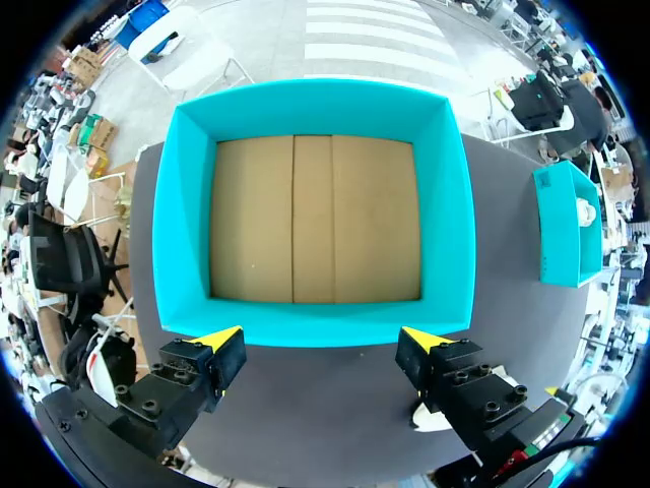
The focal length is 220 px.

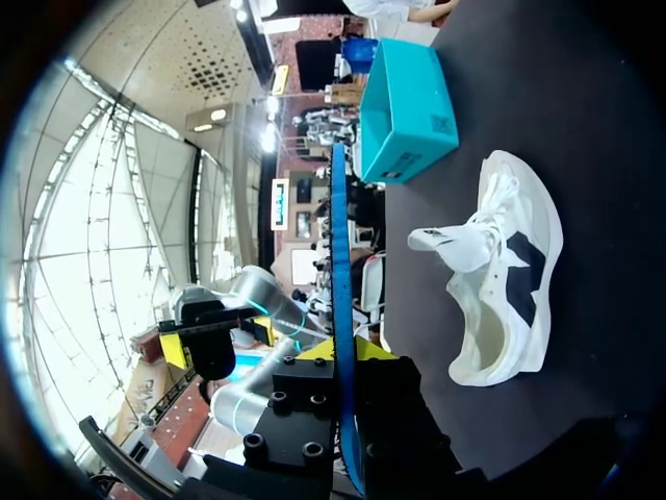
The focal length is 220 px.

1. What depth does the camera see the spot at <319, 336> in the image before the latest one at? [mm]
210 millimeters from the camera.
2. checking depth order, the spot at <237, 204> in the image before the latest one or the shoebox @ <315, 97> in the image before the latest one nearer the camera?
The shoebox @ <315, 97> in the image before the latest one.
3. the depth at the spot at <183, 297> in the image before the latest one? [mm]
It's roughly 247 millimeters from the lens.
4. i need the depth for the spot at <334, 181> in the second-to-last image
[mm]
333 millimeters, roughly.
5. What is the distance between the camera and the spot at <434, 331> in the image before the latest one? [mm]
Depth: 199 millimeters.
